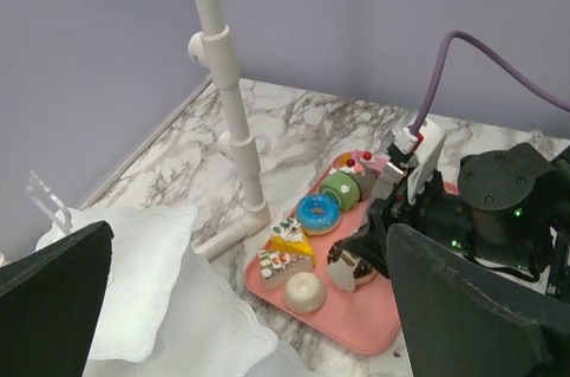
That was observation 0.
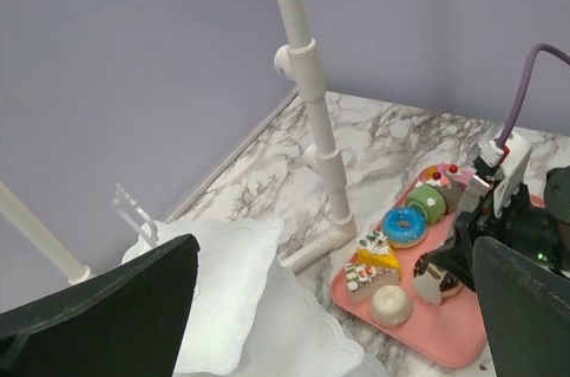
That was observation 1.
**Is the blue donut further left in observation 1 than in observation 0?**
no

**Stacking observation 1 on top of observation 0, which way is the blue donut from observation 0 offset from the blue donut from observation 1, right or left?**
left

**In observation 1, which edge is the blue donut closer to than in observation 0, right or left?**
right

